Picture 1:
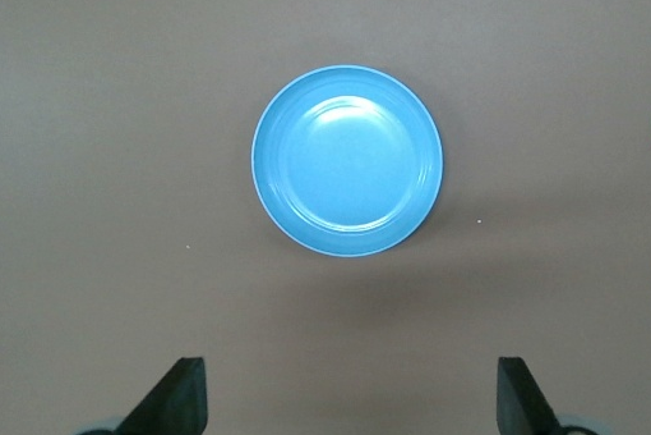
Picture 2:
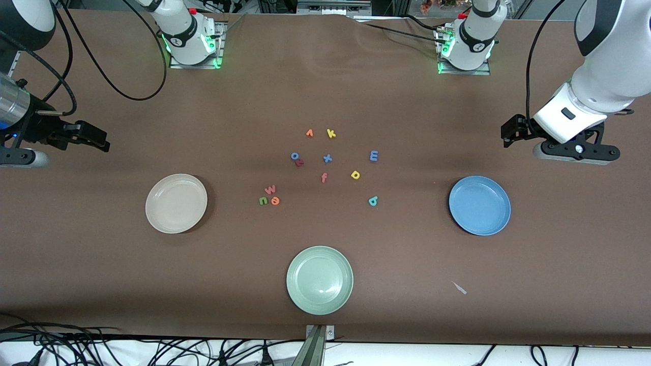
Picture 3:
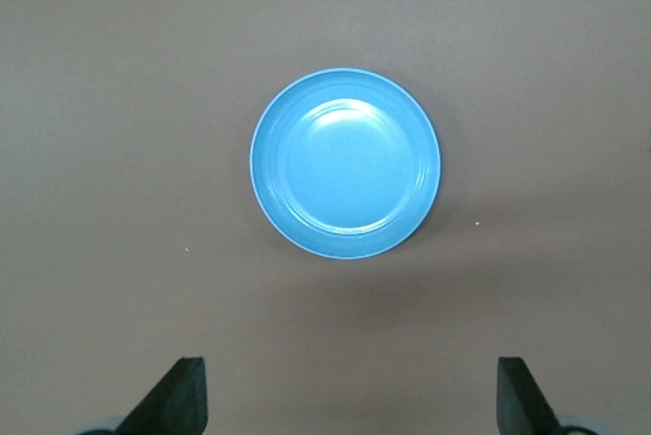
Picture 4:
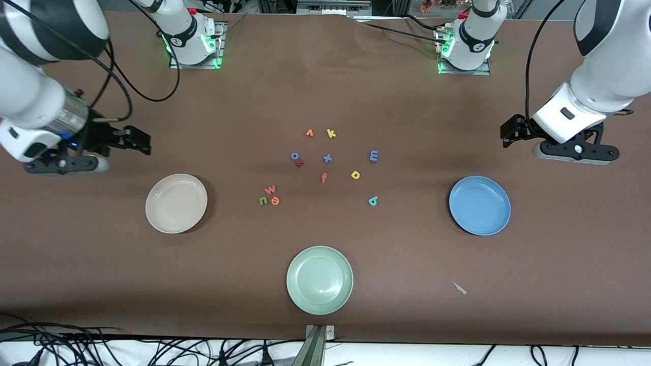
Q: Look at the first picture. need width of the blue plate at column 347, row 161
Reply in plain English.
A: Around 198 millimetres, I'd say.
